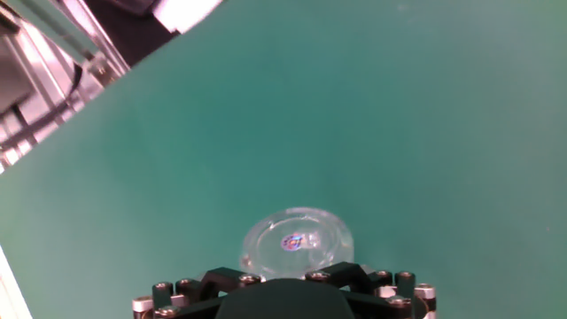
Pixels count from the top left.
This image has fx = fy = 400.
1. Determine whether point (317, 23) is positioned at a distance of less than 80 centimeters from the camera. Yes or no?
yes
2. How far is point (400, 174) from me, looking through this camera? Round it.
about 39 centimeters
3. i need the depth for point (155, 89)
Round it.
about 47 centimeters
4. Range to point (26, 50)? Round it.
about 52 centimeters
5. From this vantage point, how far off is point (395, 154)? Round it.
about 40 centimeters
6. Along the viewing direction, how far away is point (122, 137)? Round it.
about 46 centimeters
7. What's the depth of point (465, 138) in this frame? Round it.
about 39 centimeters
